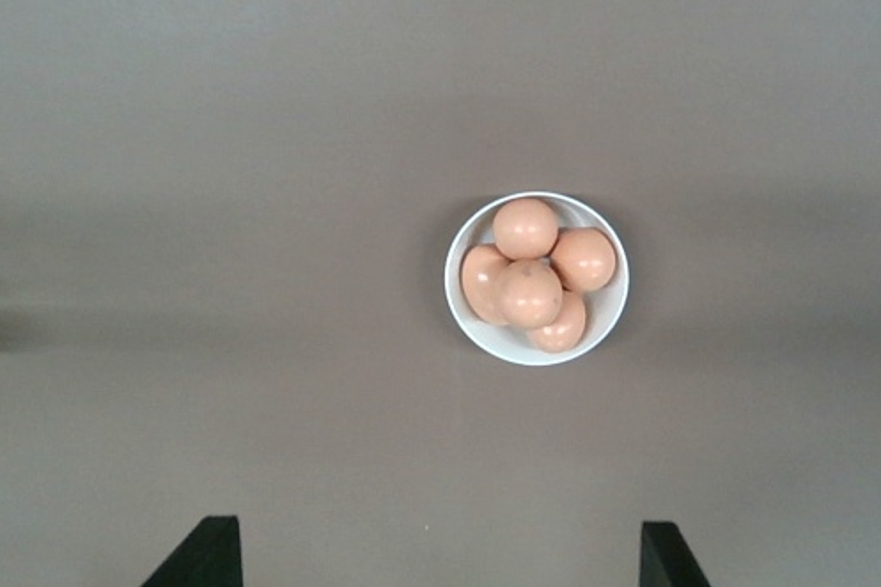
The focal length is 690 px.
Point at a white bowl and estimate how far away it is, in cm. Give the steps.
Location: (509, 344)
Opposite edges: (445, 278), (628, 278)
Apparent span = 628 - 445 = 183 px
Real span: about 12.1 cm
Distance from the camera = focal length * real span / apparent span = 690 * 12.1 / 183 = 45.6 cm
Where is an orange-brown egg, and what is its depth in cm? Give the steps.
Location: (584, 258)
Opposite edges: (569, 231), (598, 288)
Apparent span = sqrt((598 - 569)^2 + (288 - 231)^2) = 64 px
Real span: about 4.1 cm
Distance from the camera = focal length * real span / apparent span = 690 * 4.1 / 64 = 44.2 cm
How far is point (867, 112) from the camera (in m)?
0.44
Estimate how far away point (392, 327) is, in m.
0.51
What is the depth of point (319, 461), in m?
0.56
